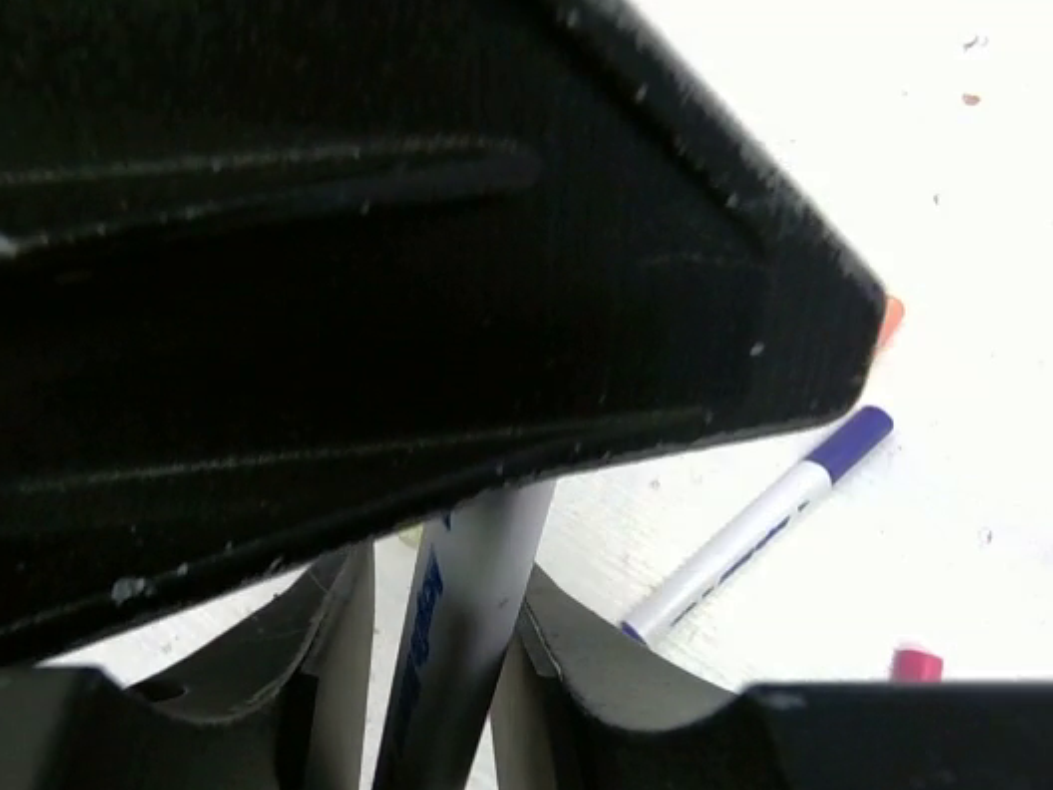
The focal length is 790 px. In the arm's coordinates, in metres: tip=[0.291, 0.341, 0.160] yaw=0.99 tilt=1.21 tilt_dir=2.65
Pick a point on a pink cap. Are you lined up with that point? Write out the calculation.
Pink cap: at (914, 665)
Going straight down, the gripper lands at: (423, 517)
Gap right in the image ≈ 0.131 m
Gap up in the image ≈ -0.024 m
Image right, in the arm's axes = (cos(yaw), sin(yaw)) = (cos(0.99), sin(0.99)) = (0.549, 0.836)
Image up, in the arm's axes = (-sin(yaw), cos(yaw)) = (-0.836, 0.549)
Move = gap right × image right + gap up × image up = 0.131 × (0.549, 0.836) + (-0.024) × (-0.836, 0.549) = (0.092, 0.096) m
Goal = tip + move = (0.291, 0.341) + (0.092, 0.096) = (0.383, 0.437) m
Length of the move = √(0.092² + 0.096²) = 0.133 m
Lined up (within 0.02 m)? 0.133 ≥ 0.02, so no
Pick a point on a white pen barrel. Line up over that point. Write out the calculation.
White pen barrel: at (479, 549)
Going straight down, the gripper lands at: (423, 517)
Gap right in the image ≈ 0.018 m
Gap up in the image ≈ -0.015 m
Image right, in the arm's axes = (cos(yaw), sin(yaw)) = (cos(0.99), sin(0.99)) = (0.549, 0.836)
Image up, in the arm's axes = (-sin(yaw), cos(yaw)) = (-0.836, 0.549)
Move = gap right × image right + gap up × image up = 0.018 × (0.549, 0.836) + (-0.015) × (-0.836, 0.549) = (0.022, 0.007) m
Goal = tip + move = (0.291, 0.341) + (0.022, 0.007) = (0.313, 0.348) m
Length of the move = √(0.022² + 0.007²) = 0.023 m
Already lined up (within 0.02 m)? 0.023 ≥ 0.02, so no
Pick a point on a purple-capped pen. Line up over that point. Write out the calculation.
Purple-capped pen: at (828, 461)
Going straight down, the gripper lands at: (423, 517)
Gap right in the image ≈ 0.112 m
Gap up in the image ≈ 0.044 m
Image right, in the arm's axes = (cos(yaw), sin(yaw)) = (cos(0.99), sin(0.99)) = (0.549, 0.836)
Image up, in the arm's axes = (-sin(yaw), cos(yaw)) = (-0.836, 0.549)
Move = gap right × image right + gap up × image up = 0.112 × (0.549, 0.836) + 0.044 × (-0.836, 0.549) = (0.025, 0.118) m
Goal = tip + move = (0.291, 0.341) + (0.025, 0.118) = (0.316, 0.459) m
Length of the move = √(0.025² + 0.118²) = 0.121 m
Already lined up (within 0.02 m)? 0.121 ≥ 0.02, so no
